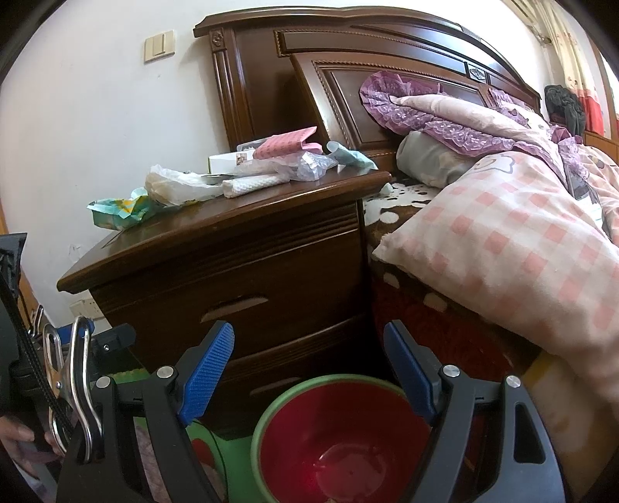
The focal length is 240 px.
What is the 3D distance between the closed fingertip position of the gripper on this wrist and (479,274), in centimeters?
12.4

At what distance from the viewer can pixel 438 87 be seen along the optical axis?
0.409 m

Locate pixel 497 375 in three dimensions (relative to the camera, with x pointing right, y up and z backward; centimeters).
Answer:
(17.0, -10.5, -14.5)

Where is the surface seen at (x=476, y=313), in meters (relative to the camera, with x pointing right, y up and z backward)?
(0.146, -0.048, -0.167)

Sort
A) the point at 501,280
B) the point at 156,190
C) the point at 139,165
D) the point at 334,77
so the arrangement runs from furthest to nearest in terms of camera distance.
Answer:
the point at 139,165 > the point at 334,77 > the point at 156,190 > the point at 501,280

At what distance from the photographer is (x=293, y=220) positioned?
0.889ft

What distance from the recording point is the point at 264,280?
0.966 feet

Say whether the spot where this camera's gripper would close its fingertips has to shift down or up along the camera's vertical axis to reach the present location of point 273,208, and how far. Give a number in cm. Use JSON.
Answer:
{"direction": "up", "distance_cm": 8.6}

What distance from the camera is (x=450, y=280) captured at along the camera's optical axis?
0.531ft

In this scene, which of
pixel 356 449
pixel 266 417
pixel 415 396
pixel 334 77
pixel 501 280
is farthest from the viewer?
pixel 334 77

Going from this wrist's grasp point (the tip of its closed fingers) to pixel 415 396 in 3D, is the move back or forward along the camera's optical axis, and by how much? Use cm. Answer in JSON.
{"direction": "back", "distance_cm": 6.0}

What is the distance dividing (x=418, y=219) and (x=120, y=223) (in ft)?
1.323

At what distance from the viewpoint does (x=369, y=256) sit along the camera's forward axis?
0.336m

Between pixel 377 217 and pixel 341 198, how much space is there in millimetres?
92

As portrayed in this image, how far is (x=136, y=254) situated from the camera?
194 mm

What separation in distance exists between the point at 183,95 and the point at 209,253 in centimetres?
48.8

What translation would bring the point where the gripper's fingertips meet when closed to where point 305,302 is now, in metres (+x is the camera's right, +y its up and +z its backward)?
(-0.007, -0.025, -0.205)

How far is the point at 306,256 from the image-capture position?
300 mm

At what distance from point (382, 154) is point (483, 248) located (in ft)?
1.182

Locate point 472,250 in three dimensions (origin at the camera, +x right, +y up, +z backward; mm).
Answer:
(121, 7, -146)

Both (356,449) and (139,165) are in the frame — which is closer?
(356,449)

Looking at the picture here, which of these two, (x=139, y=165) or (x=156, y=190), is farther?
(x=139, y=165)

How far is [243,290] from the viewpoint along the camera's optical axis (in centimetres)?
29.1

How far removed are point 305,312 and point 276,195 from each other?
0.181 m

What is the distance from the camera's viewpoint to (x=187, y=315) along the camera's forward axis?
0.278 meters

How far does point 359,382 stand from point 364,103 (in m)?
0.533
